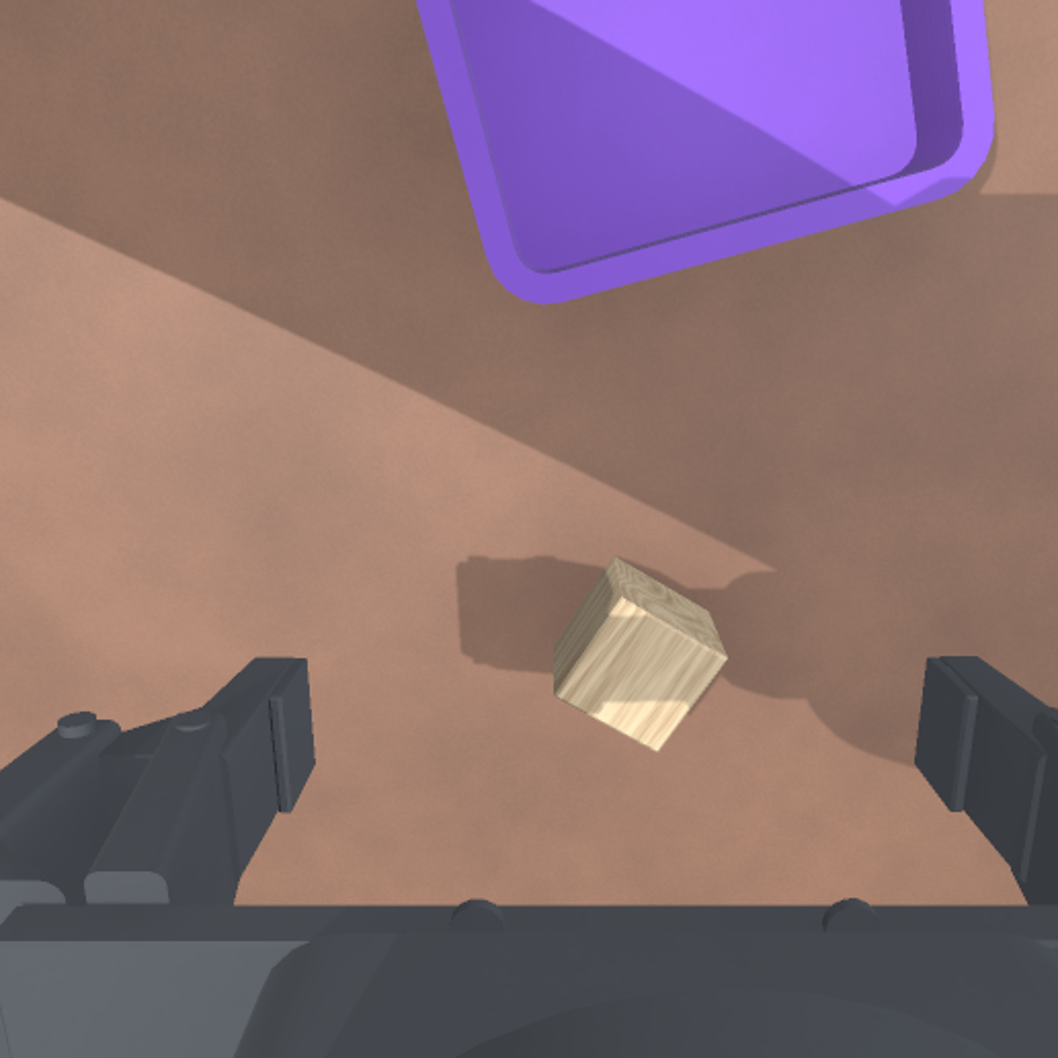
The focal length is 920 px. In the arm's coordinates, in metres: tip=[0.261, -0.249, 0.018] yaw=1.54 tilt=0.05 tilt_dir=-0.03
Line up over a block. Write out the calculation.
Block: at (636, 655)
Going straight down, the gripper lands at: (593, 543)
Error right in the picture ≈ 0.009 m
Error up in the picture ≈ -0.017 m
Picture right, in the arm's axes = (cos(yaw), sin(yaw)) = (cos(1.54), sin(1.54)) = (0.031, 1.000)
Picture up, in the arm's axes = (-sin(yaw), cos(yaw)) = (-1.000, 0.031)
Move = error right × picture right + error up × picture up = 0.009 × (0.031, 1.000) + (-0.017) × (-1.000, 0.031) = (0.017, 0.008) m
New position = tip + move = (0.261, -0.249) + (0.017, 0.008) = (0.278, -0.241) m
Length of the move = √(0.017² + 0.008²) = 0.019 m
Lined up to begin with (within 0.02 m)? 0.019 < 0.02, so yes
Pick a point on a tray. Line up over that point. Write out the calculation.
Tray: at (700, 126)
Going straight down, the gripper lands at: (593, 543)
Error right in the picture ≈ 0.021 m
Error up in the picture ≈ 0.095 m
Picture right, in the arm's axes = (cos(yaw), sin(yaw)) = (cos(1.54), sin(1.54)) = (0.031, 1.000)
Picture up, in the arm's axes = (-sin(yaw), cos(yaw)) = (-1.000, 0.031)
Move = error right × picture right + error up × picture up = 0.021 × (0.031, 1.000) + 0.095 × (-1.000, 0.031) = (-0.094, 0.024) m
New position = tip + move = (0.261, -0.249) + (-0.094, 0.024) = (0.167, -0.225) m
Length of the move = √((-0.094)² + 0.024²) = 0.097 m
Lined up to begin with (within 0.02 m)? 0.097 ≥ 0.02, so no
